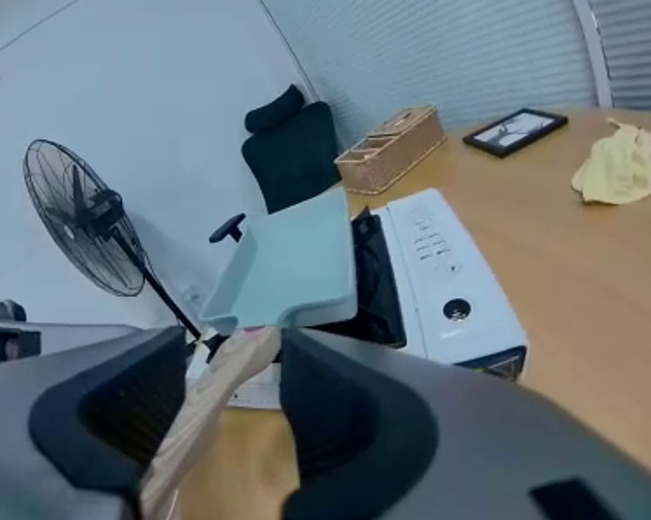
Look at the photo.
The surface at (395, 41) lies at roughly 678 mm from the camera.
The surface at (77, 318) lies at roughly 1041 mm from the camera.
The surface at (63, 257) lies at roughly 913 mm from the camera.
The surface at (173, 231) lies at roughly 1214 mm from the camera.
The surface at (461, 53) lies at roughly 588 mm from the camera.
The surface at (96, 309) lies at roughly 1092 mm from the camera.
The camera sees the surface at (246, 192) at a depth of 1355 mm.
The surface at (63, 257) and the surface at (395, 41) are 1721 mm apart.
